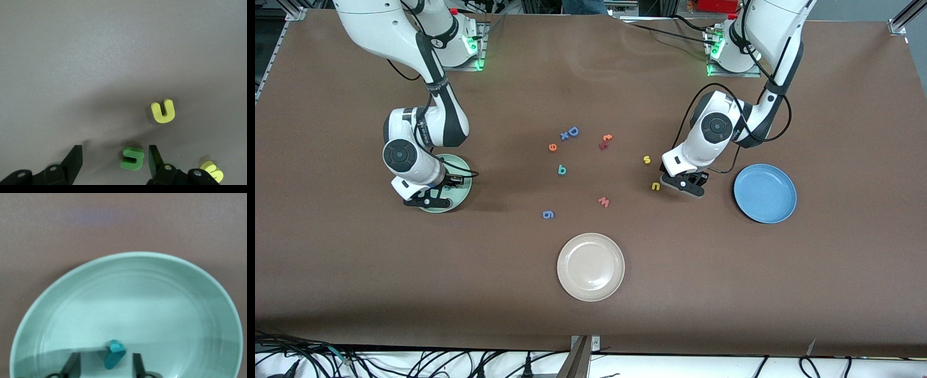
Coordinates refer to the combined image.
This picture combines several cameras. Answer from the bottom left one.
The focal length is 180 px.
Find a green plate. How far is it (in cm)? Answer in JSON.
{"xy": [192, 306], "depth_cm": 16.2}
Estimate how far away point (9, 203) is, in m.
0.132
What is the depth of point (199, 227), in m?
0.154
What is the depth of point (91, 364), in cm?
16.9
